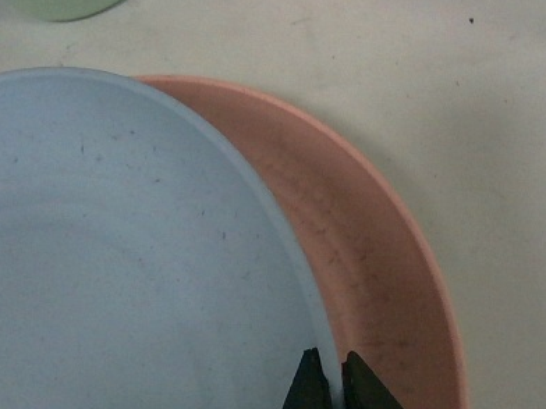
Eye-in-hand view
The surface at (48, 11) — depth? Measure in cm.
approximately 27.8 centimetres
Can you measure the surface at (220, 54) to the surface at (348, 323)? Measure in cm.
approximately 14.1 centimetres
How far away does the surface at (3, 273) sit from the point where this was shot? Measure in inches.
approximately 6.2 inches
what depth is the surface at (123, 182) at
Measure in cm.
approximately 14.7 centimetres
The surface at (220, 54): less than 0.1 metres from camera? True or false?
false
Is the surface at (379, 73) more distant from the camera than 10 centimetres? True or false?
true
